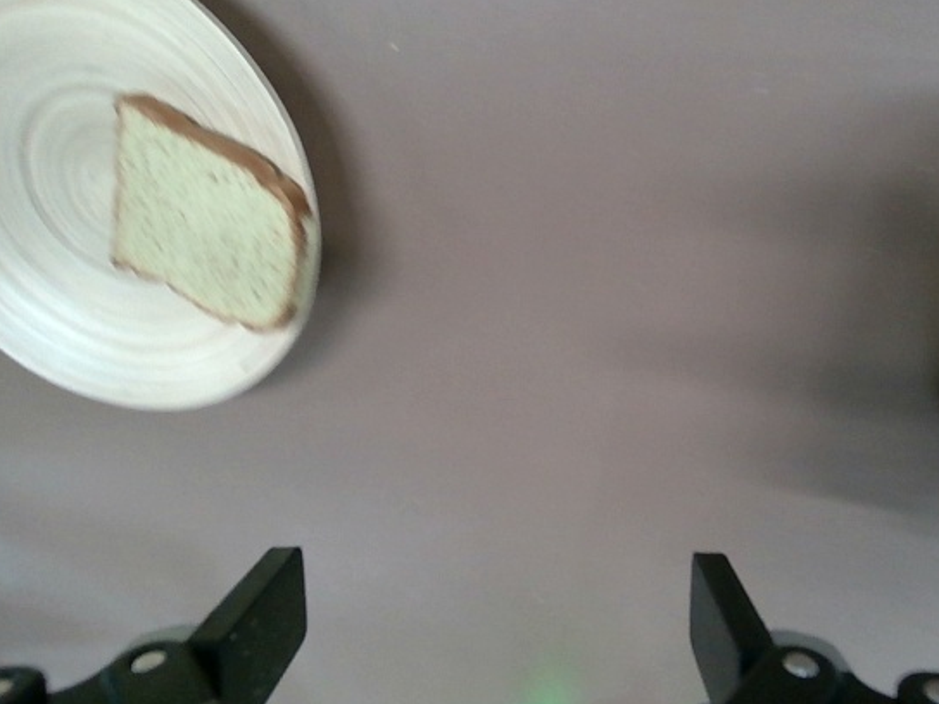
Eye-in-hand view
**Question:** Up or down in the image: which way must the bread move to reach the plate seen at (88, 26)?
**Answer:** up

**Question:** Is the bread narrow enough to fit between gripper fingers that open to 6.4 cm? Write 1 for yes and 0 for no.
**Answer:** 0

